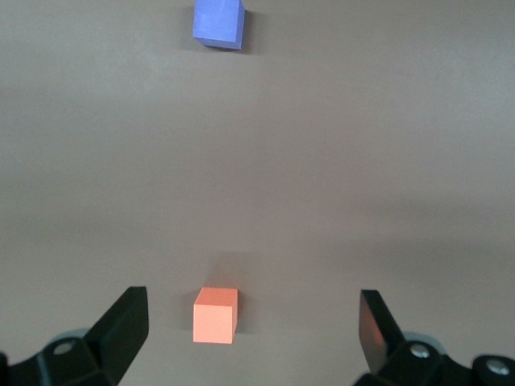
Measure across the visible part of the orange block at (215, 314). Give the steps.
True size ≈ 8.4 cm
Endpoints: (215, 287), (215, 343)
Size in pixels = 343 - 287 = 56 px
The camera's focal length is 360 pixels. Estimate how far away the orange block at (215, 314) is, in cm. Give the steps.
Depth = focal length · true size / size in pixels = 360 · 8.4 / 56 = 54.0 cm
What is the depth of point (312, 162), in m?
0.574
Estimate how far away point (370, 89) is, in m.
0.557
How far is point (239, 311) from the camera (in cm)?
61.1
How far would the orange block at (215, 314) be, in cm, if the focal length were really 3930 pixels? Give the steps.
Depth = focal length · true size / size in pixels = 3930 · 8.4 / 56 = 589.5 cm
